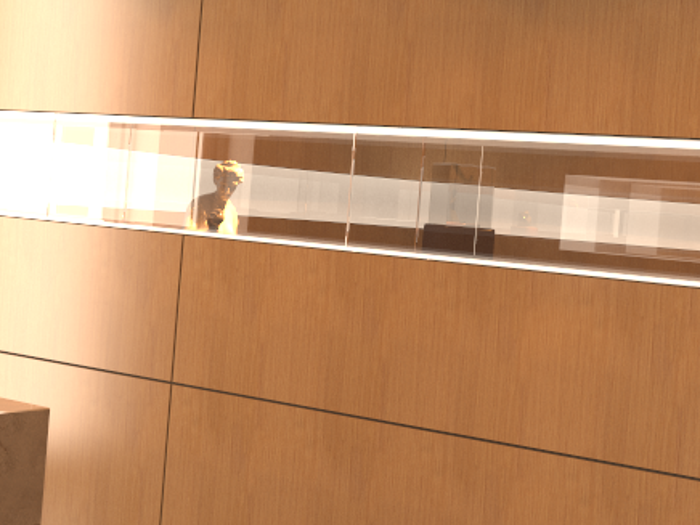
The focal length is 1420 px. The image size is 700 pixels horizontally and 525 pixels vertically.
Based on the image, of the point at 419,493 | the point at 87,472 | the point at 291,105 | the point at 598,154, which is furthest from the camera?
the point at 87,472

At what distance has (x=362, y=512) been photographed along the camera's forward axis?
450 centimetres

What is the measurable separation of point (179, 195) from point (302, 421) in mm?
946

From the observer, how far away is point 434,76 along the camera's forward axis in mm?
4357

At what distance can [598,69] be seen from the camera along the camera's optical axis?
13.1 feet

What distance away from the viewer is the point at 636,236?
392 cm

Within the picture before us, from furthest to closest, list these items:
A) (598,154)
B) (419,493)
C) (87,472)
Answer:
(87,472) → (419,493) → (598,154)

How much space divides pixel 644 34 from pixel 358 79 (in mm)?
1016

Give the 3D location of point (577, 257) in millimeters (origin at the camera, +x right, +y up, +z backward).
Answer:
(650, 13, -4038)

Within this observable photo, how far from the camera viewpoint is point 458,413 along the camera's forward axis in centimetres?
428

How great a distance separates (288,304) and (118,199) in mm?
891

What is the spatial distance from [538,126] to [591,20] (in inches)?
13.5

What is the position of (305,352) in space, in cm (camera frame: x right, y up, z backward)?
(-14, -29, -466)

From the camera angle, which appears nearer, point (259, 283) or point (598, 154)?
point (598, 154)

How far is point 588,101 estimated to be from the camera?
4.02 metres

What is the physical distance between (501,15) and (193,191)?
135 centimetres

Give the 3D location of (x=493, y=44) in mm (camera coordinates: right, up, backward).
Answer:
(429, 653, -4221)

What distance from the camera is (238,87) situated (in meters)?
4.86

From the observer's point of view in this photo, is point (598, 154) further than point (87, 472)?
No

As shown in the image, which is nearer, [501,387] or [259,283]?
[501,387]

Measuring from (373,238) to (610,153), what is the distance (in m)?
0.88

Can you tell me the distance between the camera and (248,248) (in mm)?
4824

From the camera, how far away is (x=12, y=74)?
5598mm
